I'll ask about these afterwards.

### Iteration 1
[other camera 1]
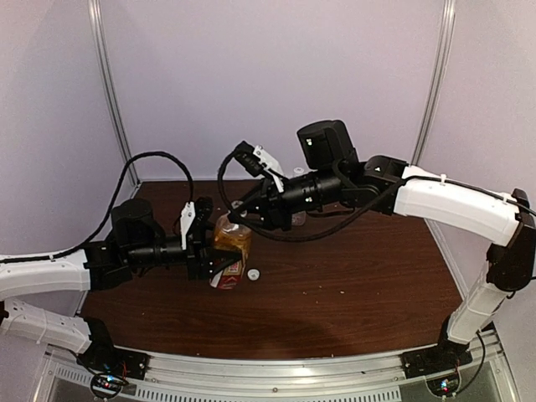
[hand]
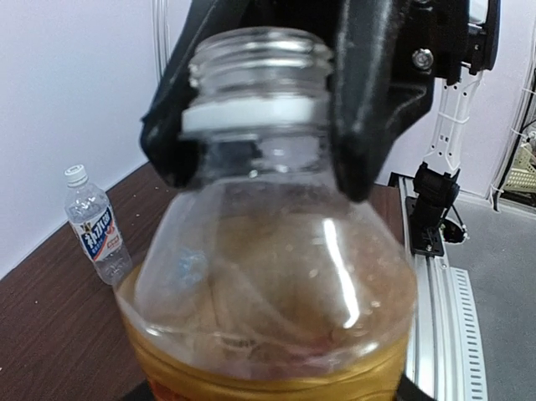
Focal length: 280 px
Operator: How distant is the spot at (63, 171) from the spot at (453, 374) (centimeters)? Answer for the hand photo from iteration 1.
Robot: Just about 81.7 centimeters.

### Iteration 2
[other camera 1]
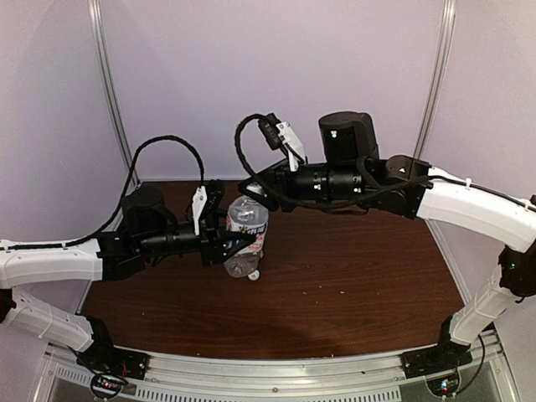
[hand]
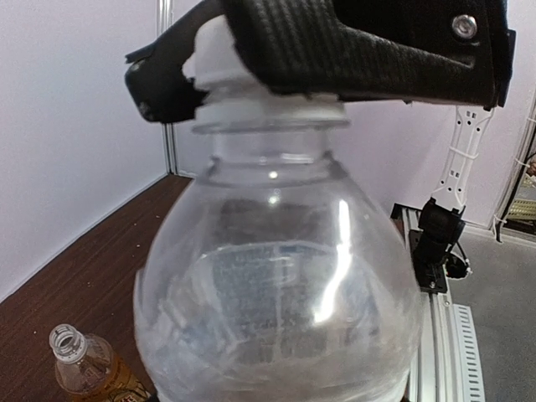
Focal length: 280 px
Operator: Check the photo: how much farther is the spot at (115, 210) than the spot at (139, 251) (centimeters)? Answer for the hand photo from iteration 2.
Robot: The spot at (115, 210) is farther by 12.4 centimeters.
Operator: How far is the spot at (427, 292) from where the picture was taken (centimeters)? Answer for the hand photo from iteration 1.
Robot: That's 40.2 centimeters.

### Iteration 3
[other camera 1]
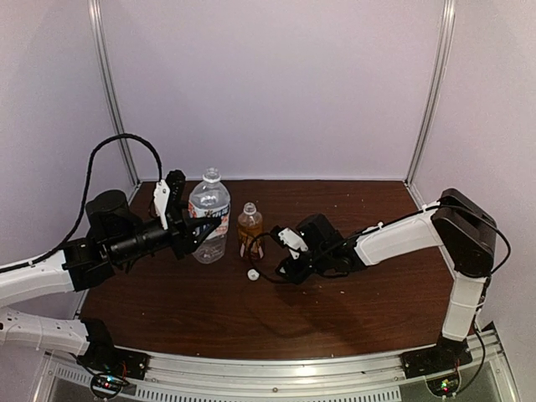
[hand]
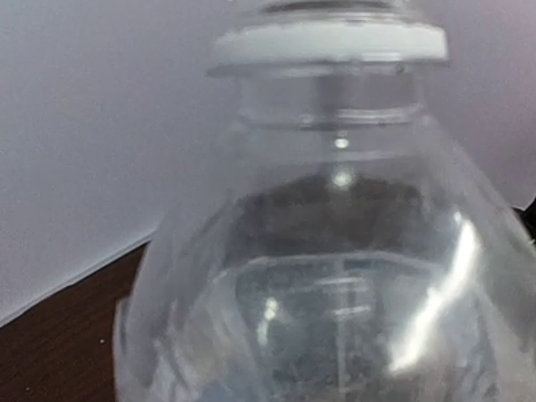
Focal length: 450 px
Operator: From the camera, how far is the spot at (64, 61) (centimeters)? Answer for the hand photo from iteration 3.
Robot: 53.6 centimeters.
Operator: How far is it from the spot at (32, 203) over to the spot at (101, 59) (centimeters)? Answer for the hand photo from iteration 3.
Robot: Close to 21.4 centimeters.
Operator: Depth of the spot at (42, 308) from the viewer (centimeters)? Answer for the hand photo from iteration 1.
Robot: 33.5 centimeters.
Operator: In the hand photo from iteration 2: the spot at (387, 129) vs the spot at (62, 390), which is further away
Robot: The spot at (387, 129).
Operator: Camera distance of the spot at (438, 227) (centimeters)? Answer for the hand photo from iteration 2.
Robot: It's 45.0 centimeters away.
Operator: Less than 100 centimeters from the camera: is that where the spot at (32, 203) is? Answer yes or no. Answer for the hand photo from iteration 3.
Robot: Yes.
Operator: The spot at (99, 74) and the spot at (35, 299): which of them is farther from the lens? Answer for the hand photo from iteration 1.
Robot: Farther: the spot at (99, 74)
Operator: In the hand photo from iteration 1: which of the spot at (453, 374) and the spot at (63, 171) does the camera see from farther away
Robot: That's the spot at (63, 171).
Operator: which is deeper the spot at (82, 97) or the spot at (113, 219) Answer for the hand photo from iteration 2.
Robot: It's the spot at (113, 219).
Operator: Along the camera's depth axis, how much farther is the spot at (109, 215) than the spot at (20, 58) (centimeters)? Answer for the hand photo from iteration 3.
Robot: 16.3 centimeters farther.
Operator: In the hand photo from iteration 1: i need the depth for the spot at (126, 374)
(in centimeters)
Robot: Around 28.0 centimeters.
